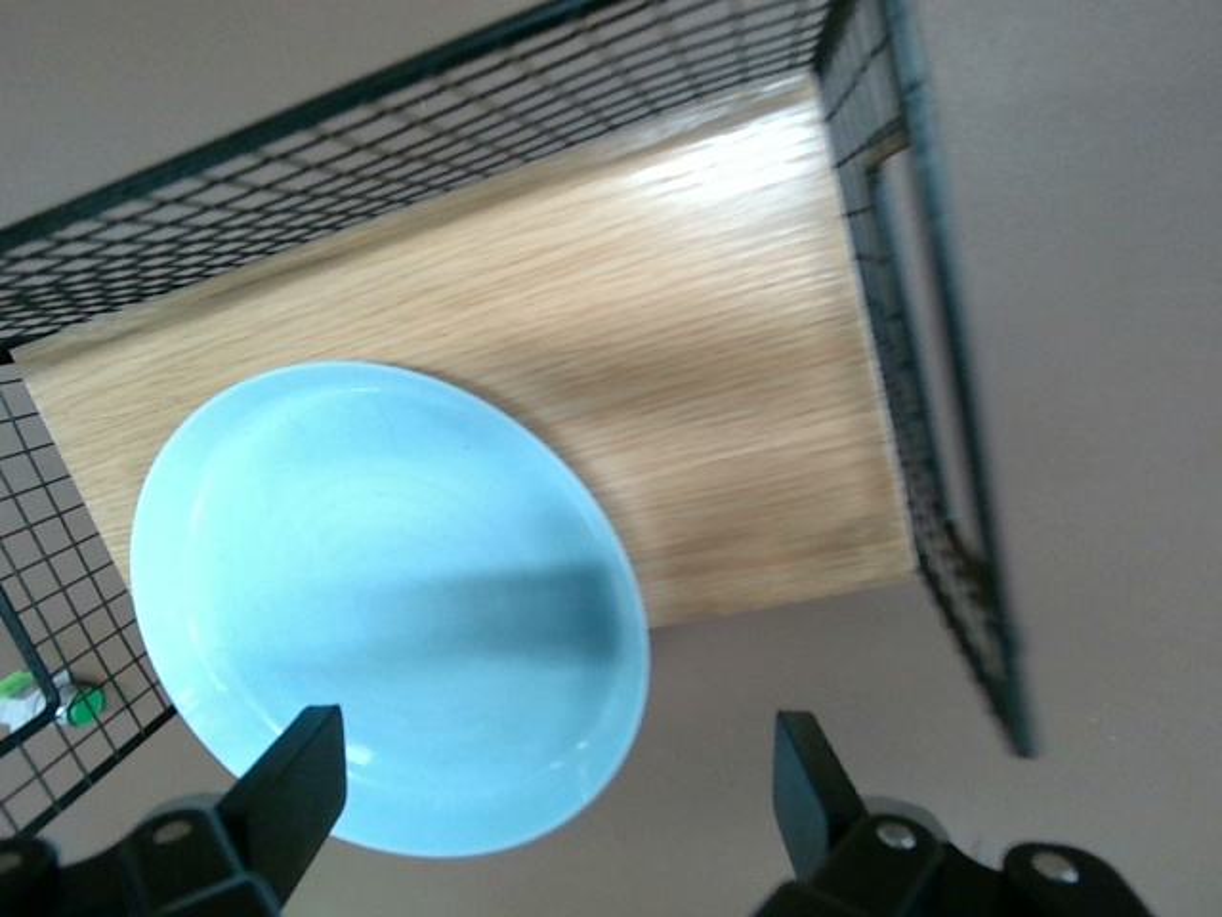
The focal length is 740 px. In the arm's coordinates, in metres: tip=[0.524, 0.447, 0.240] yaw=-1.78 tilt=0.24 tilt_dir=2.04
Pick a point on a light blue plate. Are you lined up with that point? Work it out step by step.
Light blue plate: at (358, 543)
Going straight down, the gripper lands at: (621, 593)
Offset right in the picture ≈ -0.096 m
Offset up in the picture ≈ 0.007 m
Picture right, in the arm's axes = (cos(yaw), sin(yaw)) = (cos(-1.78), sin(-1.78)) = (-0.208, -0.978)
Picture up, in the arm's axes = (-sin(yaw), cos(yaw)) = (0.978, -0.208)
Move = offset right · picture right + offset up · picture up = -0.096 · (-0.208, -0.978) + 0.007 · (0.978, -0.208) = (0.027, 0.092) m
Target = tip + move = (0.524, 0.447) + (0.027, 0.092) = (0.551, 0.539) m
Length of the move = √(0.027² + 0.092²) = 0.096 m
Lined up (within 0.02 m)? 0.096 ≥ 0.02, so no
